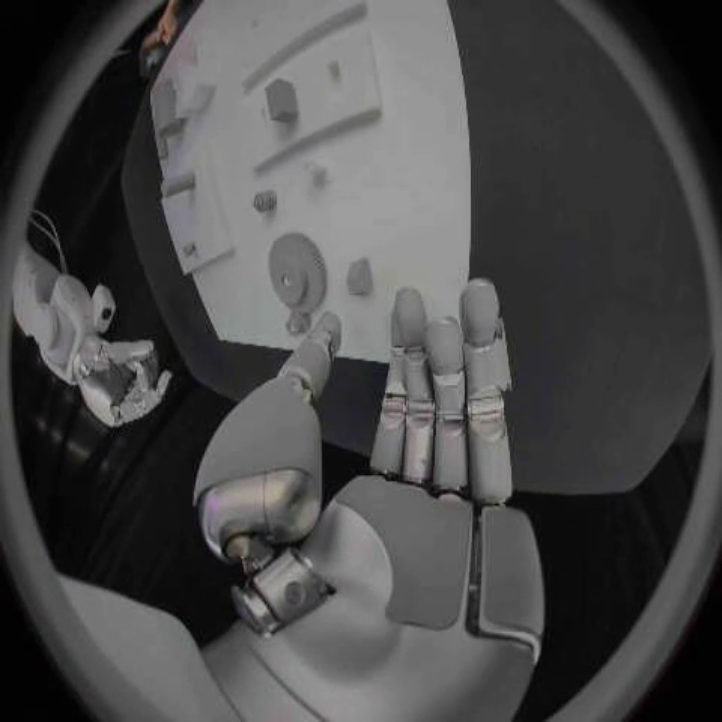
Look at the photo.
gear visible?
Yes
How far away does point column 257, row 191 sit from the point where this was shot in mm?
152 millimetres
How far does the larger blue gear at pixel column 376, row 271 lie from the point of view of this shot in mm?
This photo doesn't show any larger blue gear.
I'd like to know the distance between point column 315, row 226 and point column 279, row 257. [mm]
42 millimetres
How far is the board at pixel column 406, row 167 from where the picture was taken in mm?
112 millimetres
